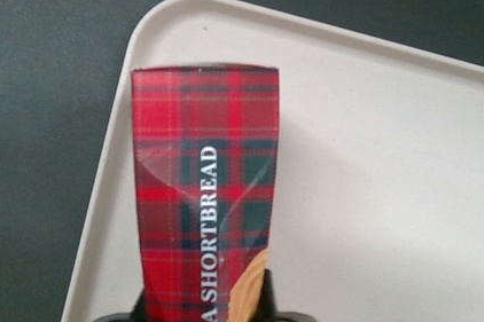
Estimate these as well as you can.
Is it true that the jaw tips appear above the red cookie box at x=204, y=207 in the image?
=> No.
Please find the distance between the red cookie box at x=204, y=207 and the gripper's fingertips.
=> 2.4 inches.
